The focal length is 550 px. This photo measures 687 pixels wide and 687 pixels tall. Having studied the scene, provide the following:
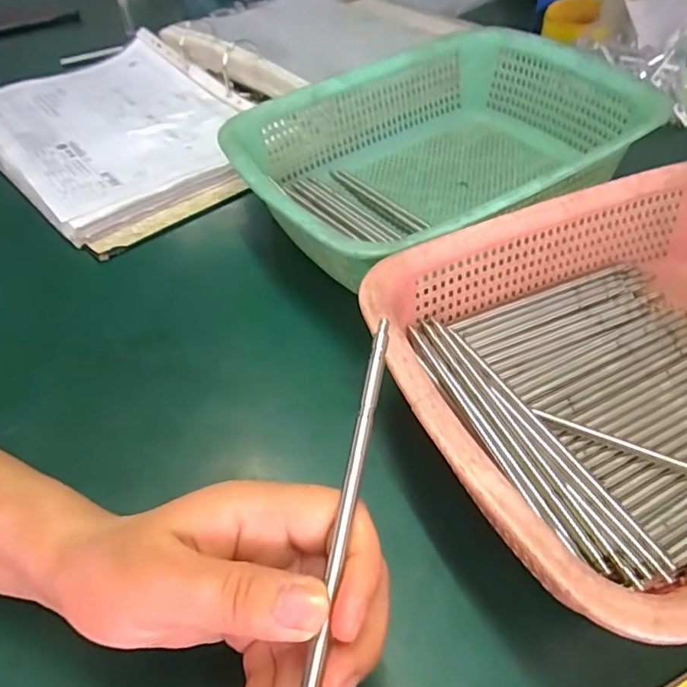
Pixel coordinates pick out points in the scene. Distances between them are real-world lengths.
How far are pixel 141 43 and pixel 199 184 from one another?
0.280 m

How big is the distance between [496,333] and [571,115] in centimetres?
25.0

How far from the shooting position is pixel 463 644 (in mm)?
244

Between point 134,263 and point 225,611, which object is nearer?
point 225,611

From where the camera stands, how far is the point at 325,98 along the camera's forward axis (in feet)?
1.539

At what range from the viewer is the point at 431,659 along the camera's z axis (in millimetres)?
242

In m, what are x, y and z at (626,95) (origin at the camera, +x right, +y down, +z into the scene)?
(0.216, -0.189, 0.423)

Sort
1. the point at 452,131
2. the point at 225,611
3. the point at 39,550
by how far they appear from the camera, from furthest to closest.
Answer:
the point at 452,131 → the point at 39,550 → the point at 225,611

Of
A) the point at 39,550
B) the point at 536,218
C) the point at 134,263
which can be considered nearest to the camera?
the point at 39,550

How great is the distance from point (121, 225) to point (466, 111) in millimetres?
338

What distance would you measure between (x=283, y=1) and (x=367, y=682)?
783mm

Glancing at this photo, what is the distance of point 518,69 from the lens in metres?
0.493

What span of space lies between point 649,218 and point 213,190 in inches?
13.61

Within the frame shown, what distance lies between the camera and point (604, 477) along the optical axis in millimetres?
275

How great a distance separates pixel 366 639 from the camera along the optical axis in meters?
0.172

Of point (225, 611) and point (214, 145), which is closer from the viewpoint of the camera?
point (225, 611)

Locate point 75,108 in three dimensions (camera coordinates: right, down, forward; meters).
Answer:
(-0.279, -0.245, 0.575)

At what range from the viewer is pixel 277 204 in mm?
356

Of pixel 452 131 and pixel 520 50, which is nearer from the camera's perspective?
pixel 520 50

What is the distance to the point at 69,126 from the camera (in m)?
0.547

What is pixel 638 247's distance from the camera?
0.387 m

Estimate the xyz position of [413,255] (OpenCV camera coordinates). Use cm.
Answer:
(4.0, -5.1, 31.8)

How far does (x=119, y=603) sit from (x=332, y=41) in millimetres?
748
